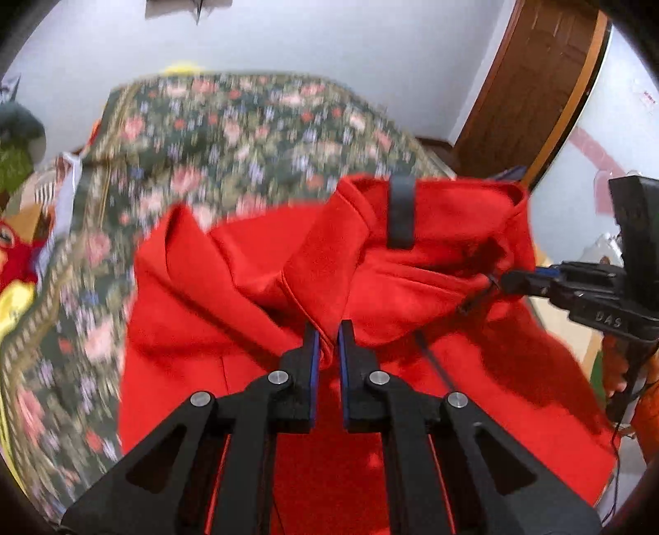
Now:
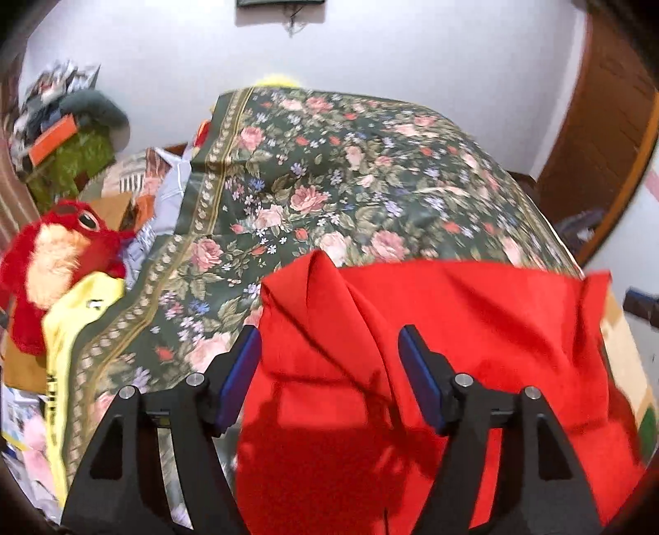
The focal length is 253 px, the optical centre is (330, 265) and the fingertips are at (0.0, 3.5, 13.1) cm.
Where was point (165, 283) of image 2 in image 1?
[64, 282]
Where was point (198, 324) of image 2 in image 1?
[90, 315]
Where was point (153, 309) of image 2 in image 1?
[56, 308]
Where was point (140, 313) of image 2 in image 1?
[46, 314]
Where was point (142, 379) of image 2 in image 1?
[48, 374]
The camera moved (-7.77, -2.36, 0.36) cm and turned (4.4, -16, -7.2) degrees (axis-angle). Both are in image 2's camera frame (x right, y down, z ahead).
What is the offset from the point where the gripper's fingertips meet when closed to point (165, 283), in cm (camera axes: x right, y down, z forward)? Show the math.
In image 1: (64, 282)
Lens distortion: too large to triangulate
Estimated depth ~ 28.0 cm
Right of the camera ~ -21.6 cm
Down from the camera ~ 2.4 cm
Offset = (right, down, depth) - fingertips = (-21.6, 2.4, 28.0) - (0.0, 3.5, 13.1) = (-21.6, -1.1, 14.9) cm
Between the fingers? no
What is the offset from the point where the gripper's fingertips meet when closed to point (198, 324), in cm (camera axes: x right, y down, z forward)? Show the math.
In image 1: (90, 315)
Lens distortion: too large to triangulate
Estimated depth ~ 26.2 cm
Right of the camera ~ -15.4 cm
Down from the camera ~ 7.0 cm
Offset = (right, down, depth) - fingertips = (-15.4, 7.0, 26.2) - (0.0, 3.5, 13.1) = (-15.4, 3.5, 13.1) cm
Between the fingers? no
